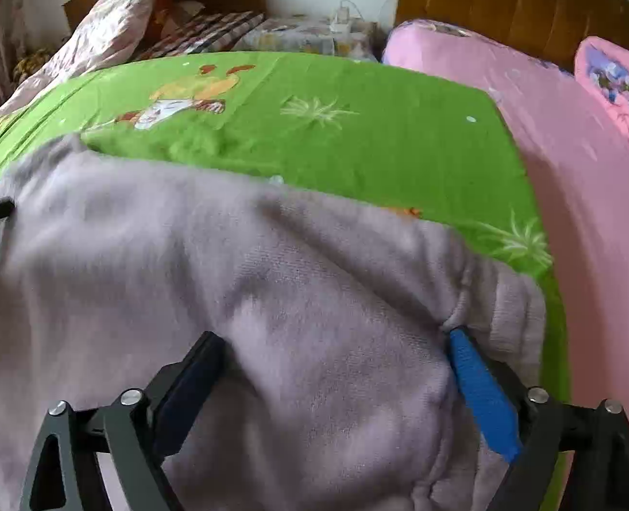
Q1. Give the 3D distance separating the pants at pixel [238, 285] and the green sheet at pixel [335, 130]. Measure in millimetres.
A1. 153 millimetres

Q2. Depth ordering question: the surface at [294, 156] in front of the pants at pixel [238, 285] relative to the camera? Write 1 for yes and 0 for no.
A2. 0

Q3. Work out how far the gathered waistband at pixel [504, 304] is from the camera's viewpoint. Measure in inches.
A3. 4.2 inches

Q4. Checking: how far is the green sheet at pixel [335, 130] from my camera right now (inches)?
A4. 8.3 inches

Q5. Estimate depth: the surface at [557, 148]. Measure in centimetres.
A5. 38.5 centimetres

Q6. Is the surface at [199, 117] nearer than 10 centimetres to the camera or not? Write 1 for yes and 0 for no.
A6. 0

